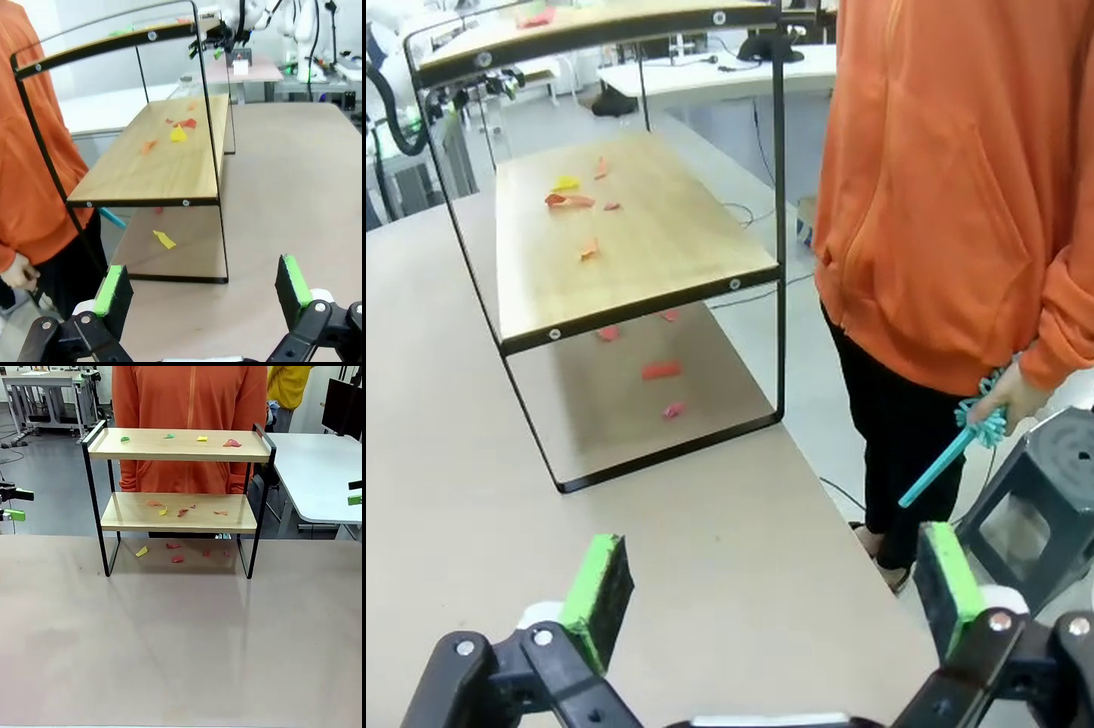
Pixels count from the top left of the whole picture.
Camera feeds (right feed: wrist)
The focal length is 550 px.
what is distance of the black stool near x=1051, y=484 to the camera
Round it. Estimated at 91 cm.
how far is it the black stool near x=1051, y=484 to point x=612, y=83
Round it. They're about 178 cm apart.
Is point x=769, y=467 or point x=653, y=372 the nearer one? Looks like point x=769, y=467.
